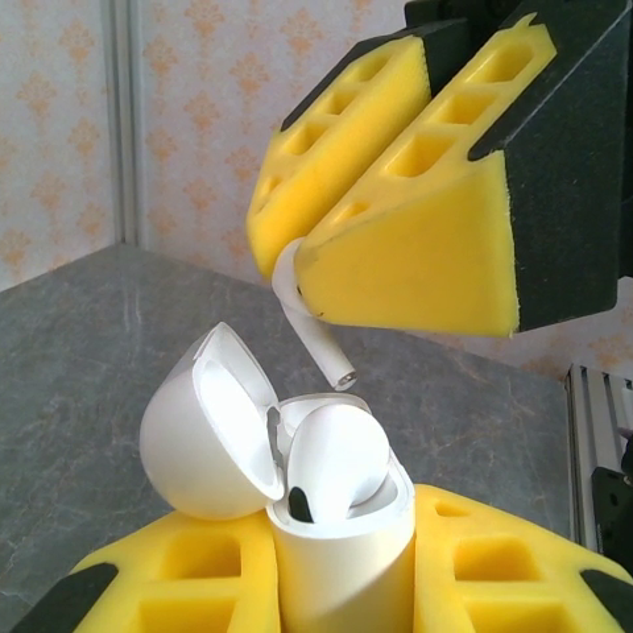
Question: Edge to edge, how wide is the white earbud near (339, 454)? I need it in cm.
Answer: 1.5cm

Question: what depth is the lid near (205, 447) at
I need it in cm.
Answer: 7.0cm

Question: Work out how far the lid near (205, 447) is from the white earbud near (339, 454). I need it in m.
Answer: 0.019m

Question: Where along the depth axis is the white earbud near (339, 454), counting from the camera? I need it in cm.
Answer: 7.7cm

